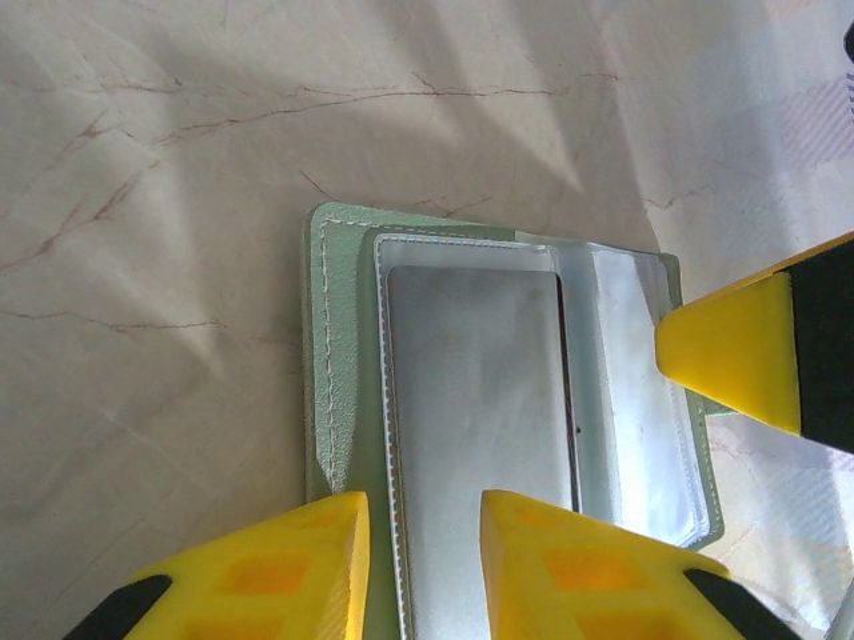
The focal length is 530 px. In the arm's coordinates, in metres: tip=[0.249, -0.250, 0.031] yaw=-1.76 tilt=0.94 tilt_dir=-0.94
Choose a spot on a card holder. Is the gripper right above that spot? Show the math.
Card holder: pixel (331, 402)
Spot straight below the gripper: (399, 515)
Error right in the image ~ -0.014 m
Error up in the image ~ 0.021 m
Image right, in the arm's axes = (cos(yaw), sin(yaw)) = (cos(-1.76), sin(-1.76)) = (-0.188, -0.982)
Image up, in the arm's axes = (-sin(yaw), cos(yaw)) = (0.982, -0.188)
Move = error right * image right + error up * image up = -0.014 * (-0.188, -0.982) + 0.021 * (0.982, -0.188) = (0.023, 0.010) m
Target = tip + move = (0.249, -0.250) + (0.023, 0.010) = (0.272, -0.240) m
Length of the move = sqrt(0.023**2 + 0.010**2) = 0.025 m
Lined up (within 0.02 m)? 0.025 >= 0.02, so no
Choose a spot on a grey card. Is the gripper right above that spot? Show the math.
Grey card: pixel (481, 427)
Spot straight below the gripper: (399, 515)
Error right in the image ~ 0.021 m
Error up in the image ~ 0.016 m
Image right, in the arm's axes = (cos(yaw), sin(yaw)) = (cos(-1.76), sin(-1.76)) = (-0.188, -0.982)
Image up, in the arm's axes = (-sin(yaw), cos(yaw)) = (0.982, -0.188)
Move = error right * image right + error up * image up = 0.021 * (-0.188, -0.982) + 0.016 * (0.982, -0.188) = (0.012, -0.024) m
Target = tip + move = (0.249, -0.250) + (0.012, -0.024) = (0.261, -0.274) m
Length of the move = sqrt(0.012**2 + (-0.024)**2) = 0.027 m
Lined up (within 0.02 m)? 0.027 >= 0.02, so no
